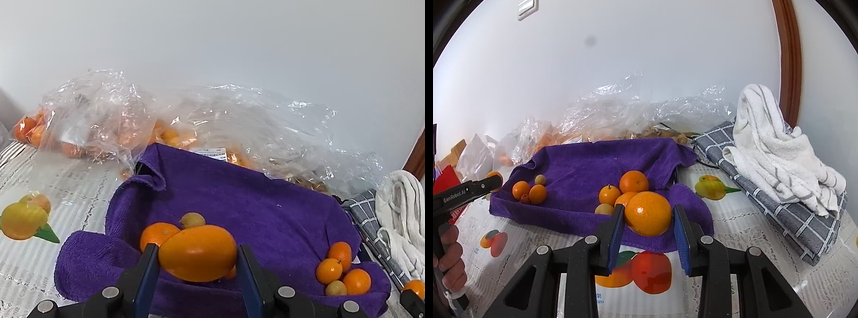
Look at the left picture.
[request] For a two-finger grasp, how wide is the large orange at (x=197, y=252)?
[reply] About 4.0cm
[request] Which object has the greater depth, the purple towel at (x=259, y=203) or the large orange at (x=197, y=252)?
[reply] The purple towel
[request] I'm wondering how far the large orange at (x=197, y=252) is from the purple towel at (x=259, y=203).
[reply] About 23.5cm
